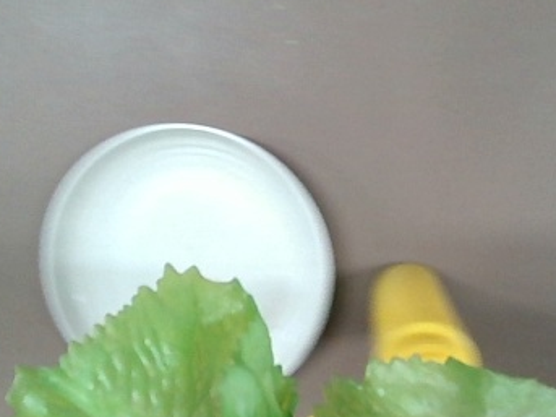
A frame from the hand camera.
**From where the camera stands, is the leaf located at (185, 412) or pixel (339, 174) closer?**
the leaf located at (185, 412)

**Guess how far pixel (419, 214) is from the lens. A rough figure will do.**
about 42 cm

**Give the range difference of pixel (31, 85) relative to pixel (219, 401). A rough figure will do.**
about 28 cm

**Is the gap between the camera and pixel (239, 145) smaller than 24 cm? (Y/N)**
N

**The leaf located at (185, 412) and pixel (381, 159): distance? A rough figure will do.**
about 29 cm

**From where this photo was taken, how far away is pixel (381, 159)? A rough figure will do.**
about 42 cm

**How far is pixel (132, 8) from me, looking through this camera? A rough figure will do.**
about 44 cm

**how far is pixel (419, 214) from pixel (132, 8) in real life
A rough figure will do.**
about 24 cm

